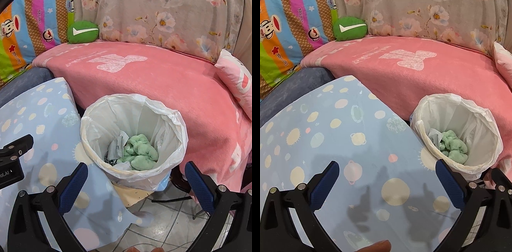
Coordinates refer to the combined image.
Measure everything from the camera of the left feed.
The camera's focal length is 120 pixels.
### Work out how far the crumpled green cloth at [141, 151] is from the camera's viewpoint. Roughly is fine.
approx. 39 cm

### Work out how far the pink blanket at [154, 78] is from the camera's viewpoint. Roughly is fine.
approx. 41 cm

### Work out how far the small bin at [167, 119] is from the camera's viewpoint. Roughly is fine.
approx. 32 cm

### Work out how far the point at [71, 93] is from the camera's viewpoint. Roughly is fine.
approx. 53 cm

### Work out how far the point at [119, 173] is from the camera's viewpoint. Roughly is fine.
approx. 20 cm

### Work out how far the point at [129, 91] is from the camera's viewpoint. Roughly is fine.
approx. 38 cm

